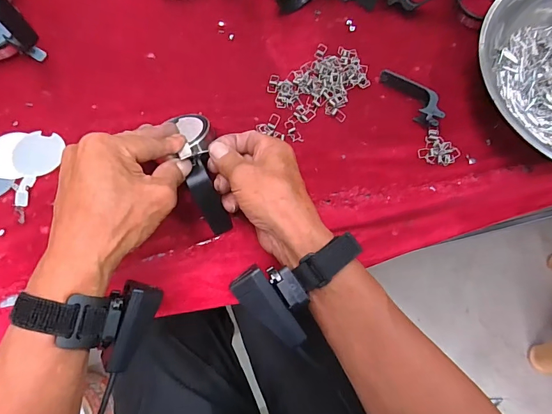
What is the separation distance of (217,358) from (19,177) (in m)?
0.293

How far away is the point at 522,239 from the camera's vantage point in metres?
0.862

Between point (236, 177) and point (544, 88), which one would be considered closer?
point (236, 177)

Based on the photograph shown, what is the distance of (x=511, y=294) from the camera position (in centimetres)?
84.9

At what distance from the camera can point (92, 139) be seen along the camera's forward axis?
0.282 metres

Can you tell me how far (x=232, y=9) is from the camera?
46.4cm

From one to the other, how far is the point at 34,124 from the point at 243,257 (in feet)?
0.916

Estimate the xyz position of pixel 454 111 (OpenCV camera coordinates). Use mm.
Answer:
(198, -106, 403)

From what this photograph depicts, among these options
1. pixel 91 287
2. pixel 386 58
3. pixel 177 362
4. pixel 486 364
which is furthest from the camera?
pixel 486 364

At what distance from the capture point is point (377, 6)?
1.480ft

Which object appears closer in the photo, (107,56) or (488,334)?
(107,56)

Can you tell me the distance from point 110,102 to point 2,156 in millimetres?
123

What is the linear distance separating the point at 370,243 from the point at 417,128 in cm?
13.9

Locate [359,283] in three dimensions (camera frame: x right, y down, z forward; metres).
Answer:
(0.066, 0.060, 0.288)

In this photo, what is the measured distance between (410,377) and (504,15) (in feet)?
1.283

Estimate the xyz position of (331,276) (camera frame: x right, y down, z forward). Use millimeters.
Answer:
(43, 53, 284)

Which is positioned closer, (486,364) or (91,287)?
(91,287)

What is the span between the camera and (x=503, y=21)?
1.303 feet

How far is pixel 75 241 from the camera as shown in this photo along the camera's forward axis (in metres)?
0.266

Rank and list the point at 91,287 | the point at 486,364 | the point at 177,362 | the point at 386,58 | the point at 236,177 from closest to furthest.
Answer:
the point at 91,287
the point at 236,177
the point at 177,362
the point at 386,58
the point at 486,364

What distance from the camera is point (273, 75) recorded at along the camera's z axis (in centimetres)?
43.3

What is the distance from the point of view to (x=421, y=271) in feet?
3.000

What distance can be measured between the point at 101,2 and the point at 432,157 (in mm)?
446
